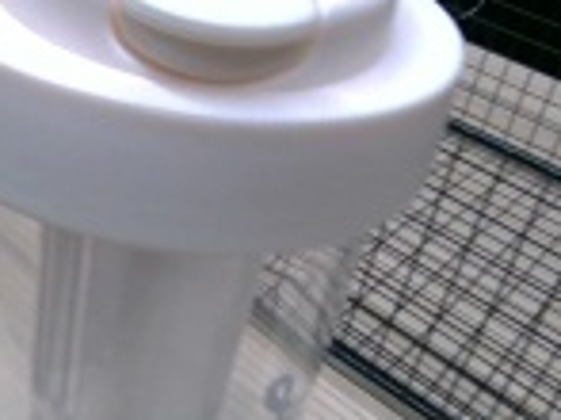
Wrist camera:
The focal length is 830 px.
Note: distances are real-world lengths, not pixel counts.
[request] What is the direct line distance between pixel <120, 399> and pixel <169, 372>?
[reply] 0.9 cm
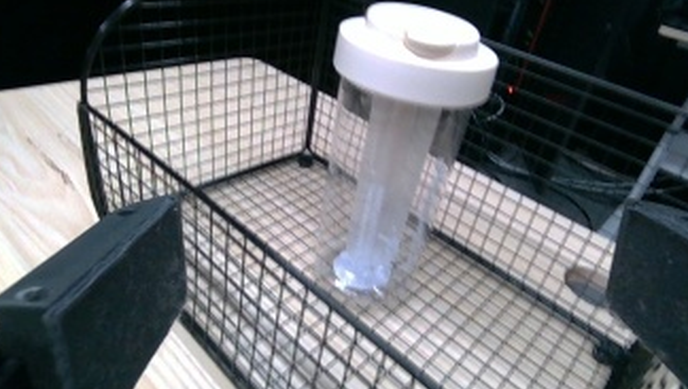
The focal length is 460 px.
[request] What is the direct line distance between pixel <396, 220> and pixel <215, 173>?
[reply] 22.0 cm
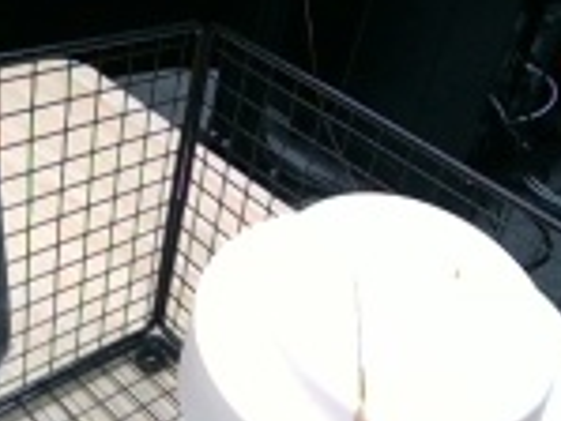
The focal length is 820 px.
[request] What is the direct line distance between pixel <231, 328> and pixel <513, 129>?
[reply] 175.6 cm
